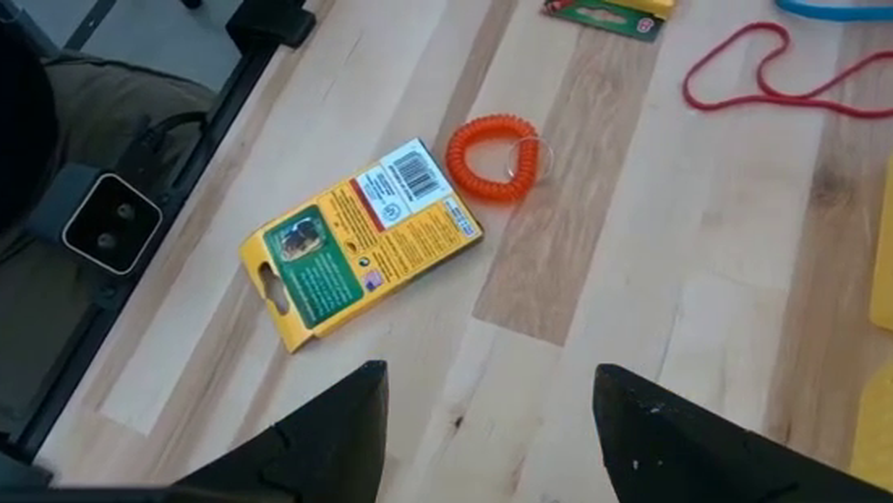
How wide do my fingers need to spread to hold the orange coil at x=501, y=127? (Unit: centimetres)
4.8 centimetres
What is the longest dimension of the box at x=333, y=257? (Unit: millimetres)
113 millimetres
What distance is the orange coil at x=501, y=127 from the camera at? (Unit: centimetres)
28.7 centimetres
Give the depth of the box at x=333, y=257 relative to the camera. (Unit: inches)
10.5 inches
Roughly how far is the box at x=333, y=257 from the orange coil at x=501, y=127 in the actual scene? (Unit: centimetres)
11.5 centimetres
